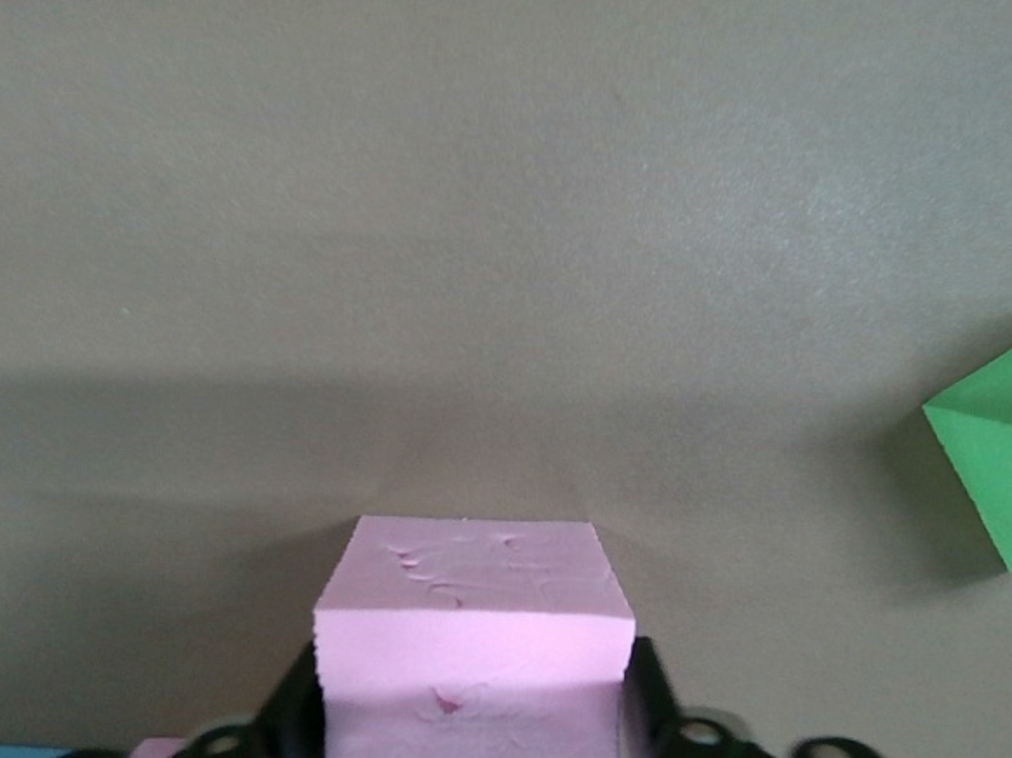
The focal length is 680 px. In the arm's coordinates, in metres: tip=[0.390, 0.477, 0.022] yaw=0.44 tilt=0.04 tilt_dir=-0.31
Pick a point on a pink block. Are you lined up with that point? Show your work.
Pink block: pixel (472, 600)
Going straight down, the gripper lands at: (479, 664)
Error right in the image: about 0.000 m
Error up in the image: about 0.031 m
Image right, in the arm's axes = (cos(yaw), sin(yaw)) = (cos(0.44), sin(0.44)) = (0.905, 0.426)
Image up, in the arm's axes = (-sin(yaw), cos(yaw)) = (-0.426, 0.905)
Move = error right * image right + error up * image up = 0.000 * (0.905, 0.426) + 0.031 * (-0.426, 0.905) = (-0.013, 0.028) m
Goal = tip + move = (0.390, 0.477) + (-0.013, 0.028) = (0.377, 0.505) m
Distance to move = sqrt((-0.013)^2 + 0.028^2) = 0.031 m
Lined up (within 0.02 m)? 0.031 >= 0.02, so no
